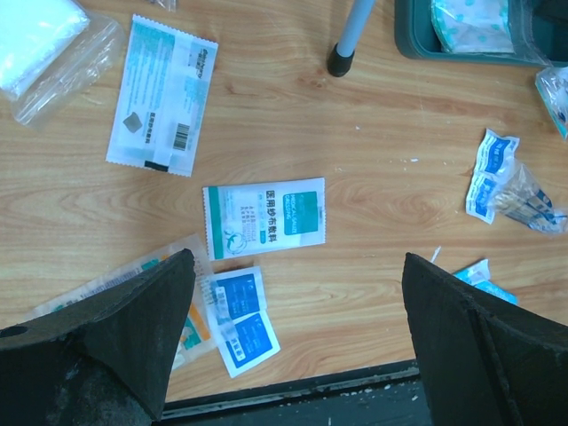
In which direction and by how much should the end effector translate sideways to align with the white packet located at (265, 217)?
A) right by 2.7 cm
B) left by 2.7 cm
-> B) left by 2.7 cm
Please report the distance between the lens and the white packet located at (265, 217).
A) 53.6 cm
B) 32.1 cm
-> B) 32.1 cm
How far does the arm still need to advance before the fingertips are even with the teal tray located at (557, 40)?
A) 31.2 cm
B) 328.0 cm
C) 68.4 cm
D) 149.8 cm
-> A) 31.2 cm
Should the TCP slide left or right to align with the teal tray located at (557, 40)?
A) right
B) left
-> A) right
